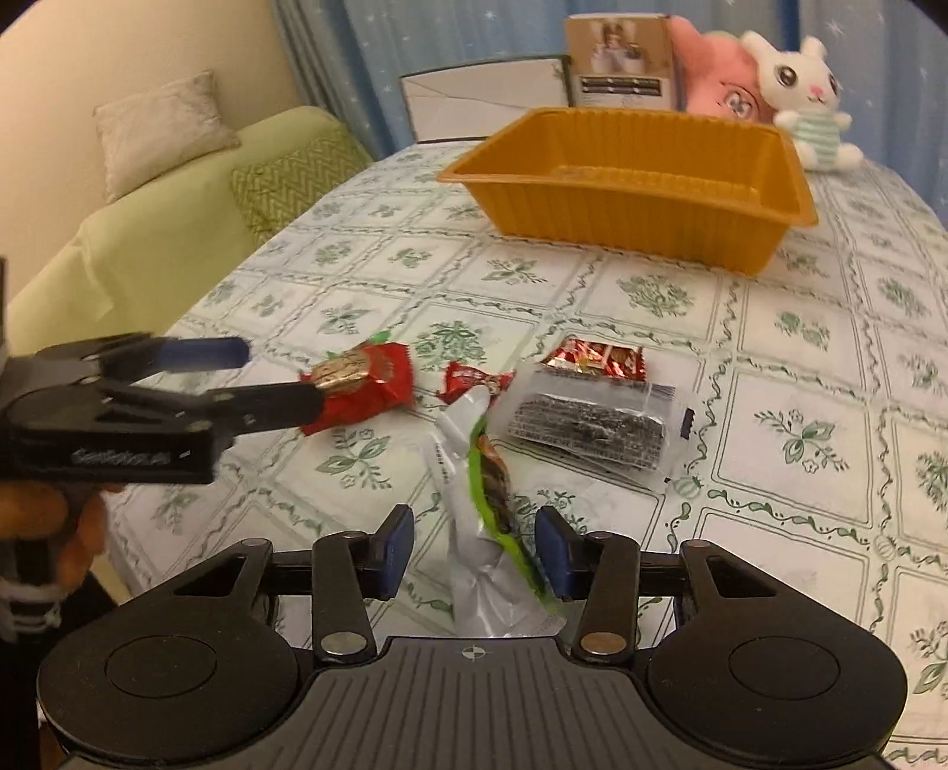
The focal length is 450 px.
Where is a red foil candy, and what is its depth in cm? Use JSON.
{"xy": [363, 383], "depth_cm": 21.9}
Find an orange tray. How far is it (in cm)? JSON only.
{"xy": [712, 185], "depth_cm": 34.0}
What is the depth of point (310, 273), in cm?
38.1
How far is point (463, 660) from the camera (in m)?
0.05
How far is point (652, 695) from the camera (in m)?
0.04
